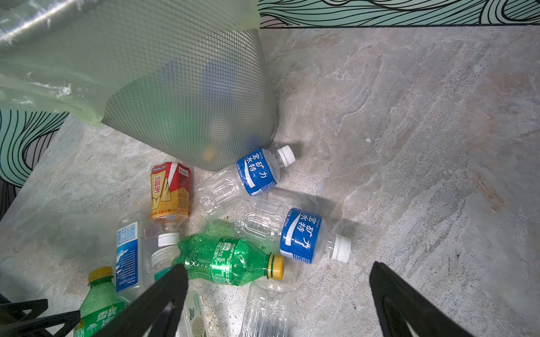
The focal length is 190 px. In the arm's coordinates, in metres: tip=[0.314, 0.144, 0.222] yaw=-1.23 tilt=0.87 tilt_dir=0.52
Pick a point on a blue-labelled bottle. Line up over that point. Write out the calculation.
Blue-labelled bottle: at (291, 230)
Where the gripper would land: (301, 257)
Offset right in the image ≈ -0.011 m
Offset up in the image ≈ 0.031 m
Image right, in the arm's axes = (cos(yaw), sin(yaw)) = (cos(-1.23), sin(-1.23)) = (0.334, -0.942)
Image up, in the arm's axes = (-sin(yaw), cos(yaw)) = (0.942, 0.334)
Move = offset right × image right + offset up × image up = -0.011 × (0.334, -0.942) + 0.031 × (0.942, 0.334) = (0.026, 0.021) m
Goal = tip + move = (0.314, 0.144) + (0.026, 0.021) = (0.340, 0.165) m
Length of the move = √(0.026² + 0.021²) = 0.033 m
Lined up to begin with (within 0.02 m)? 0.033 ≥ 0.02, so no
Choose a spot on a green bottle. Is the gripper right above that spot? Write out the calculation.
Green bottle: at (225, 260)
Where the gripper would land: (301, 257)
Offset right in the image ≈ -0.102 m
Offset up in the image ≈ -0.003 m
Image right, in the arm's axes = (cos(yaw), sin(yaw)) = (cos(-1.23), sin(-1.23)) = (0.334, -0.942)
Image up, in the arm's axes = (-sin(yaw), cos(yaw)) = (0.942, 0.334)
Move = offset right × image right + offset up × image up = -0.102 × (0.334, -0.942) + (-0.003) × (0.942, 0.334) = (-0.037, 0.095) m
Goal = tip + move = (0.314, 0.144) + (-0.037, 0.095) = (0.277, 0.239) m
Length of the move = √((-0.037)² + 0.095²) = 0.102 m
Lined up (within 0.02 m)? 0.102 ≥ 0.02, so no
